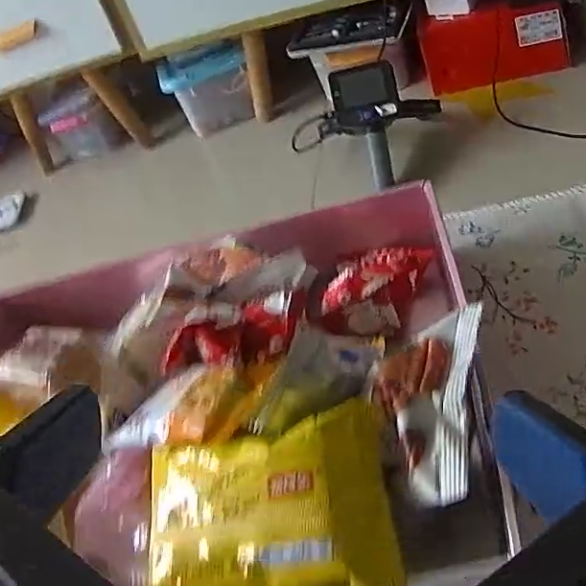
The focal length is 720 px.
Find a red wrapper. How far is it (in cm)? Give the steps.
Position in the image: (369, 296)
Edge pixels: (323, 292), (415, 292)
Apparent size = 415 − 323 = 92 px
True size ≈ 4.0 cm
Depth = focal length × true size ÷ apparent size = 720 × 4.0 ÷ 92 = 31.3 cm
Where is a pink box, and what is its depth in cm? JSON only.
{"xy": [476, 530], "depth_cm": 20.8}
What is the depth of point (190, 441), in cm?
23.9
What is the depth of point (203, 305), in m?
0.310
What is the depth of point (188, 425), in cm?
24.2
